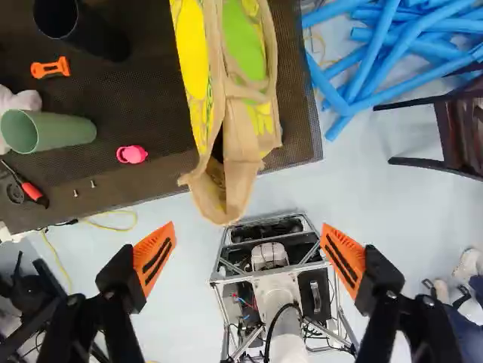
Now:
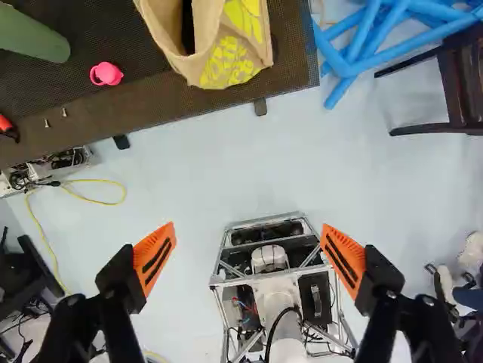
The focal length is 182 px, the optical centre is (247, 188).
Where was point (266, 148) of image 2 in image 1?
[270, 176]
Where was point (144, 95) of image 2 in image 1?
[166, 169]
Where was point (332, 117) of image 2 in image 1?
[334, 147]
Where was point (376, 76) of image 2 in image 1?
[375, 109]
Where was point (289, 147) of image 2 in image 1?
[292, 175]
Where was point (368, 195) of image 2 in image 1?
[368, 218]
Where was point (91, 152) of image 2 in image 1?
hidden
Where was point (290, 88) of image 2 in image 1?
[297, 162]
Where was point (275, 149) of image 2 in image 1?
[279, 177]
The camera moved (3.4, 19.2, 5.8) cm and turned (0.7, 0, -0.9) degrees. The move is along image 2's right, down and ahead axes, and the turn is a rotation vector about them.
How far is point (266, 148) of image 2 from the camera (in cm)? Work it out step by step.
Same point in image 1: (270, 176)
Lens distortion: small
Without the rotation = (270, 176) rotated by (-0.7, 0, 0.9) degrees = (270, 179)
Shift in y = 179 − 148 = 31 px
Pixels from centre = 179 − 188 = -9 px
Depth = (focal length × move down − pixels from centre × move ahead) / shift = (182 × 19.2 − (-9) × 5.8) / 31 = (3494.4 − (-52.2)) / 31 = 3546.6 / 31 = 114.4 cm
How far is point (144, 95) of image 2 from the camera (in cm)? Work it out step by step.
Same point in image 1: (166, 169)
Lens distortion: small
Without the rotation = (166, 169) rotated by (-0.7, 0, 0.9) degrees = (166, 170)
Shift in y = 170 − 95 = 75 px
Pixels from centre = 170 − 188 = -18 px
Depth = (focal length × move down − pixels from centre × move ahead) / shift = (182 × 19.2 − (-18) × 5.8) / 75 = (3494.4 − (-104.4)) / 75 = 3598.8 / 75 = 48.0 cm
